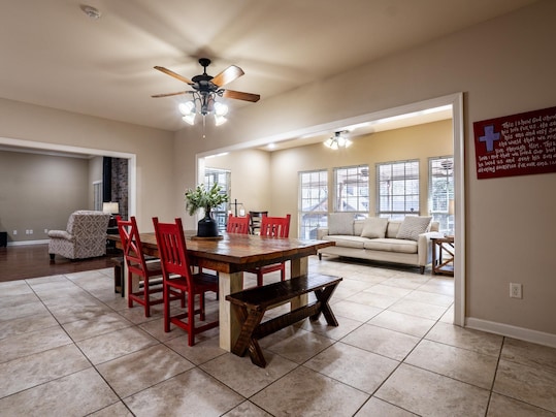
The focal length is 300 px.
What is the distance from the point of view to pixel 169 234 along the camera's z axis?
2426mm

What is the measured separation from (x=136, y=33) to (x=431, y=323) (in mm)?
3909

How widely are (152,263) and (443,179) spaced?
5.28 metres

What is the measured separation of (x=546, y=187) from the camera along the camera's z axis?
2.47 m

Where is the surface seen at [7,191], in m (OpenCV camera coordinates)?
(-7.71, -0.48, 8.17)

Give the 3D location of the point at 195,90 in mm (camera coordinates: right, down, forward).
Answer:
(-958, -1362, 3413)

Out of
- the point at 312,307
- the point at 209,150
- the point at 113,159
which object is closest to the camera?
the point at 312,307

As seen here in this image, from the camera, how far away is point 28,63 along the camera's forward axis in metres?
3.31

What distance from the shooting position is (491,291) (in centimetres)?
272

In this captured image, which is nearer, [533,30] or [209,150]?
[533,30]

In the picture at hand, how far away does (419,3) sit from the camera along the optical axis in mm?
2512

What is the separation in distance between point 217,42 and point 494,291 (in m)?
3.47

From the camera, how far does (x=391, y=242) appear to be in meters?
5.29

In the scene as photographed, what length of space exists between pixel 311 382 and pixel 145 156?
543 centimetres

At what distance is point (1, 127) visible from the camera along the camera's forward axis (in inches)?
168

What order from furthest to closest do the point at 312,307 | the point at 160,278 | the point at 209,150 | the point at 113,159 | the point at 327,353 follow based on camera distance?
the point at 113,159 > the point at 209,150 > the point at 160,278 > the point at 312,307 > the point at 327,353

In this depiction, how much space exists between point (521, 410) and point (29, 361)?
3036mm

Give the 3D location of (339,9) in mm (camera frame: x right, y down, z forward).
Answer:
(518, -1680, 2564)

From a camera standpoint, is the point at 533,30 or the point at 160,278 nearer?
the point at 533,30

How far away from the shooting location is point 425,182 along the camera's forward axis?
5.97 m

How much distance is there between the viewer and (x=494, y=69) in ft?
8.83

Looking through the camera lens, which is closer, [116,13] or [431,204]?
[116,13]

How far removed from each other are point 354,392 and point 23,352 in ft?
7.75
